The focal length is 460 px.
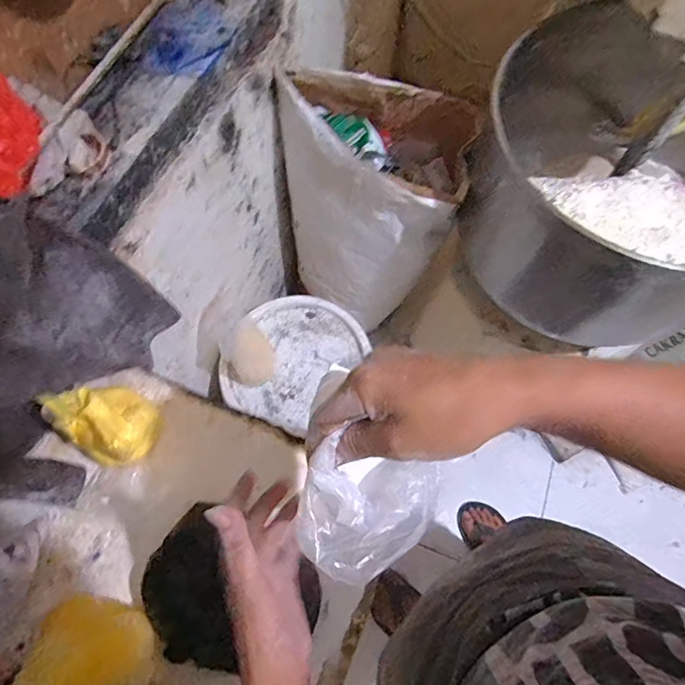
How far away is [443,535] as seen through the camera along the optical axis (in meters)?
1.140

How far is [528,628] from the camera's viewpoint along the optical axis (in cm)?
32.8

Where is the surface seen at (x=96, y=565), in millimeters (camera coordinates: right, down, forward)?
(-254, 230, 476)

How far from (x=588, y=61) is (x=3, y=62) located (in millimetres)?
882

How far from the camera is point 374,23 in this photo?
45.63 inches

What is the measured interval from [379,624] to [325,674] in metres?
0.699

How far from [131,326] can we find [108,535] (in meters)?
0.252

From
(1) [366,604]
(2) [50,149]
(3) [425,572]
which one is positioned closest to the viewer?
(1) [366,604]

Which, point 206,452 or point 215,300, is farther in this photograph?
point 215,300

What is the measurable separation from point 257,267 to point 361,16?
2.172 ft

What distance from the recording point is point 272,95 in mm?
793

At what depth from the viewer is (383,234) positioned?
81.5 cm

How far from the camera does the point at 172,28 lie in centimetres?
64.4

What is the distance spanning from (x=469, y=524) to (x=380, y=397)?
1.034 metres

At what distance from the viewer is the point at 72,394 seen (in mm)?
472

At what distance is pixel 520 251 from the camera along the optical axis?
0.830 m

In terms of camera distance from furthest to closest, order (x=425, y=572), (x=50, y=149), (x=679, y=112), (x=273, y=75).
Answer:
1. (x=425, y=572)
2. (x=273, y=75)
3. (x=679, y=112)
4. (x=50, y=149)

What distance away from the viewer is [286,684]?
29.5 centimetres

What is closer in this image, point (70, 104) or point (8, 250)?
point (8, 250)

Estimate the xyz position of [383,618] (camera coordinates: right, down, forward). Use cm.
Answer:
(9.5, 63.4, 106.1)

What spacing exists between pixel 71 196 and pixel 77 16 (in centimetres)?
23.7

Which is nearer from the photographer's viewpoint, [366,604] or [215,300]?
[366,604]

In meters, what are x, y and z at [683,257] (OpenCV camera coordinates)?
(0.436, -0.109, 0.589)
